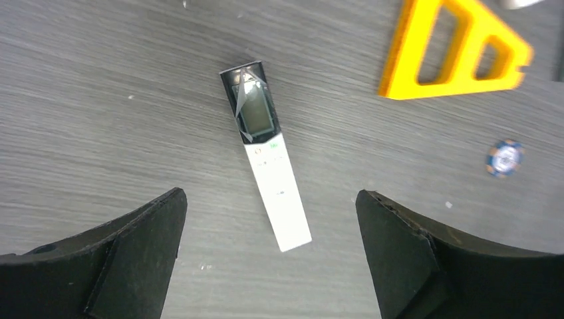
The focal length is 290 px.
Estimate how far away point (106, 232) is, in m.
0.088
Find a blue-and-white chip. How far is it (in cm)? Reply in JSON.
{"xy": [504, 161], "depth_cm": 29.7}
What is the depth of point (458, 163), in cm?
28.8
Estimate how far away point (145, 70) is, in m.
0.197
